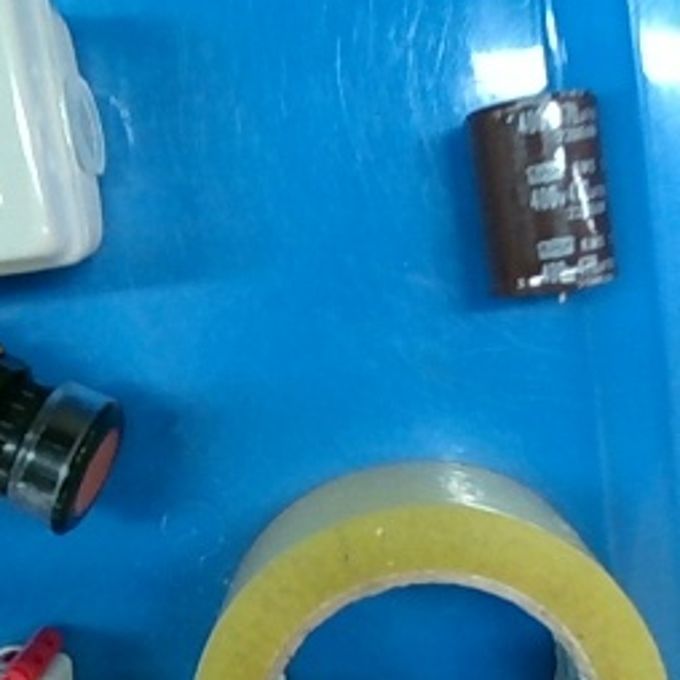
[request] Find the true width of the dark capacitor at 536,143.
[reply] Roughly 0.028 m
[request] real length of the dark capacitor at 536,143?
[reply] Roughly 0.043 m
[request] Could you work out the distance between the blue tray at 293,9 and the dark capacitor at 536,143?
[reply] Roughly 0.067 m
